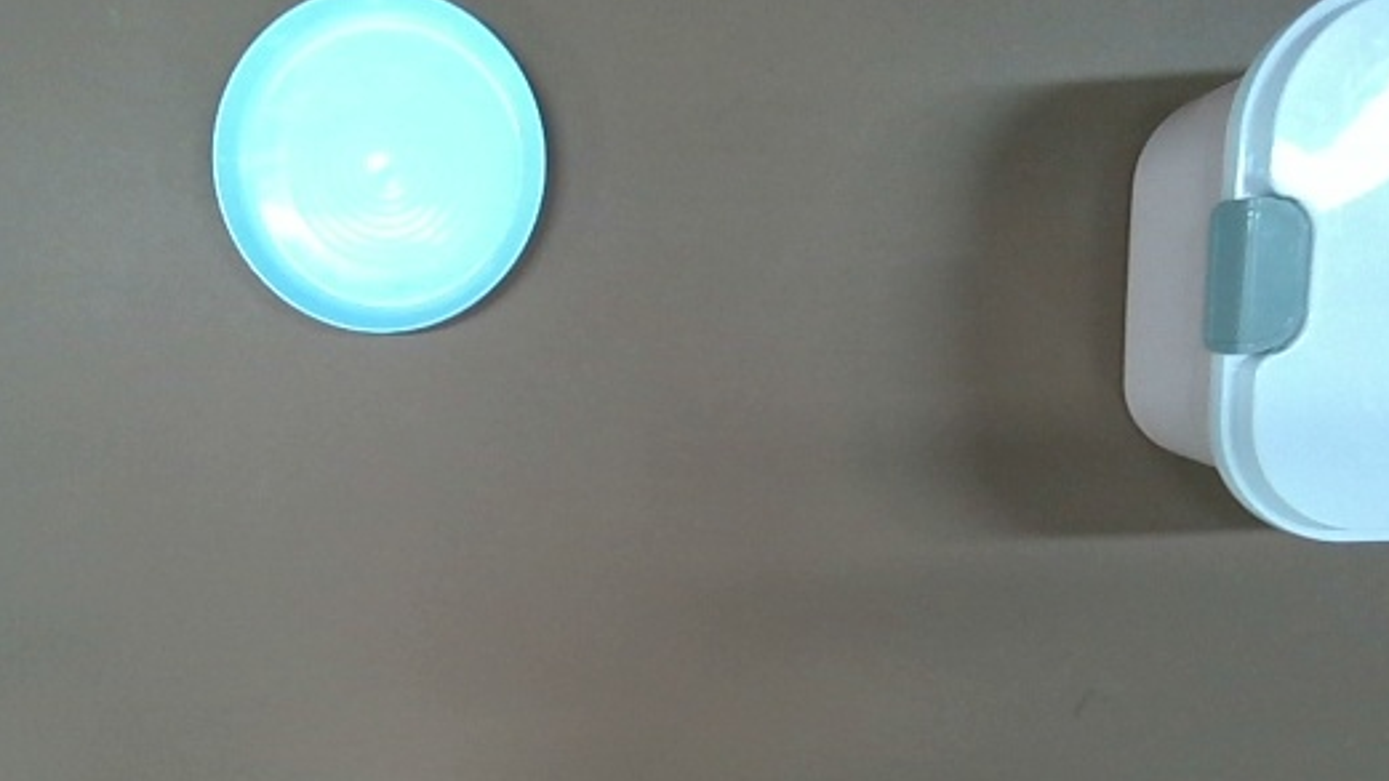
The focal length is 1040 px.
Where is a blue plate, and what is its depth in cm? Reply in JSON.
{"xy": [377, 155], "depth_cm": 57.9}
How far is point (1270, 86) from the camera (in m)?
0.426
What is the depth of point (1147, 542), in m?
0.613
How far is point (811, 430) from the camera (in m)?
0.606
